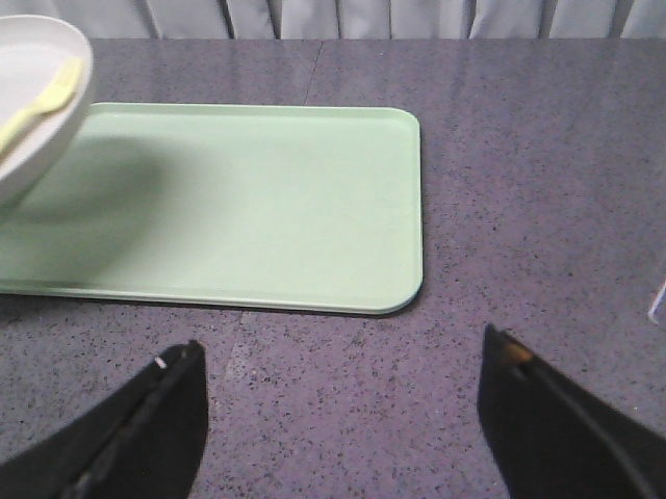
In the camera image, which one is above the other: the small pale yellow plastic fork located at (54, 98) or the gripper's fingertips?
In the camera image, the small pale yellow plastic fork located at (54, 98) is above the gripper's fingertips.
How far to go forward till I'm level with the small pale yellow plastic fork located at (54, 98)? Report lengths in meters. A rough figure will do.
Approximately 0.27 m.
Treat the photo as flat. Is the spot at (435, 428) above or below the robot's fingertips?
In the photo, the spot at (435, 428) is below the robot's fingertips.
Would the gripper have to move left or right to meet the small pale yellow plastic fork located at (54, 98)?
Going by the photo, left.
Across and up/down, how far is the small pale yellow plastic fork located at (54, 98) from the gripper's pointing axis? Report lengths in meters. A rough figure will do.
Move the gripper 0.19 m left and 0.04 m up.
